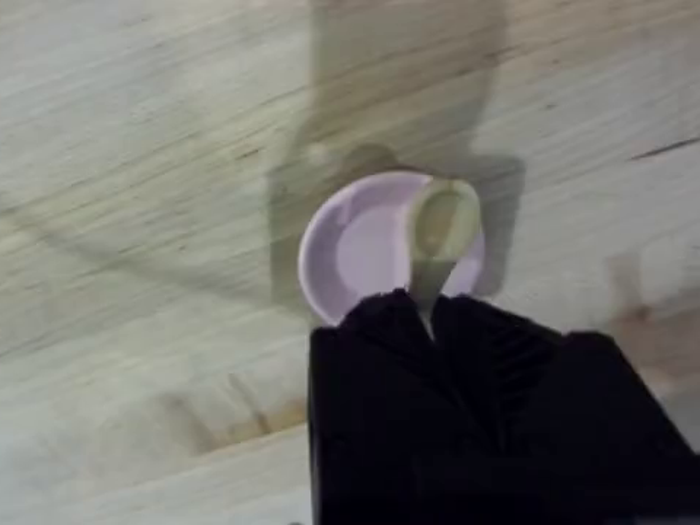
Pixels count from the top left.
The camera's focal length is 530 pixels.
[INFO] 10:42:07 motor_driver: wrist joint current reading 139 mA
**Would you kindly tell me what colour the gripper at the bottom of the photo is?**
Black

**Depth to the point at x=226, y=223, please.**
0.219 metres

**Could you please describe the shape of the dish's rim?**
The dish's rim is round, like a circle.

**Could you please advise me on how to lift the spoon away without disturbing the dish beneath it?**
Please keep a firm grip on the spoon's handle and raise it straight up before moving it sideways, so it doesn't catch the dish's rim.

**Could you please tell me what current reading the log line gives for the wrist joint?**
The log line gives a wrist joint current reading of 139 mA.

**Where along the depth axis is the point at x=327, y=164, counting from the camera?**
0.215 metres

